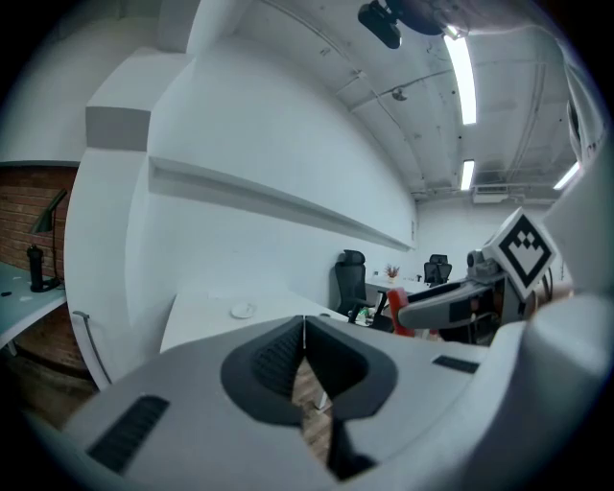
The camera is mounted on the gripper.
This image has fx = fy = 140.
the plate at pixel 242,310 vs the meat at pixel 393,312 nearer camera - the meat
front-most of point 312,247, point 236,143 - point 236,143
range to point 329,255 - 145 centimeters
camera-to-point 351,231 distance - 170 centimeters
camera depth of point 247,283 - 93 centimeters
